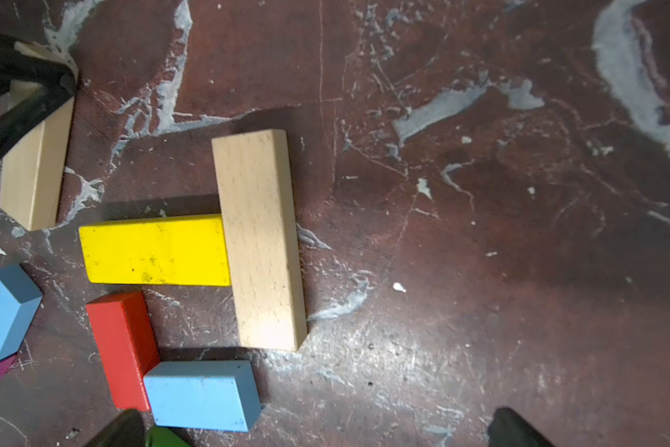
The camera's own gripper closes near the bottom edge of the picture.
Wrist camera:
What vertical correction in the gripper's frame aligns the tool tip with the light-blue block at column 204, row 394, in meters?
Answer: Move the gripper 0.063 meters down.
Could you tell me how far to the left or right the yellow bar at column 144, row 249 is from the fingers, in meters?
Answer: 0.086 meters left or so.
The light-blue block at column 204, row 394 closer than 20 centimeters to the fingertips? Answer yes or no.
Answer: yes
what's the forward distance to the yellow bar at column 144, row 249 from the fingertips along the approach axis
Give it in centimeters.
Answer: Around 8.7 centimeters forward.
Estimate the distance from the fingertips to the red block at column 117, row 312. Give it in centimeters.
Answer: Looks like 14.2 centimeters.
